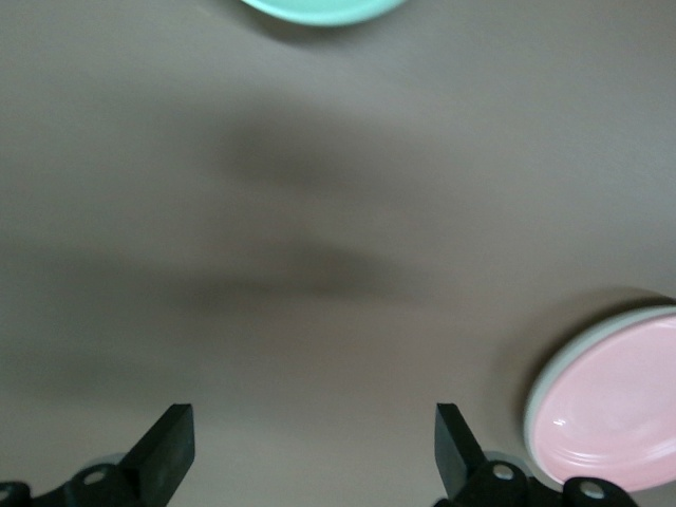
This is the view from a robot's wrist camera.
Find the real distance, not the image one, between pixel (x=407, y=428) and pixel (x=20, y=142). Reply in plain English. Pixel (x=407, y=428) and pixel (x=20, y=142) sit about 35.7 cm from each other.
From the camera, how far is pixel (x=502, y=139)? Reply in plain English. The camera's distance to pixel (x=502, y=139) comes out to 26.7 cm.
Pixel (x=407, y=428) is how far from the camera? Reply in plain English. The camera is separated from pixel (x=407, y=428) by 36.8 cm.
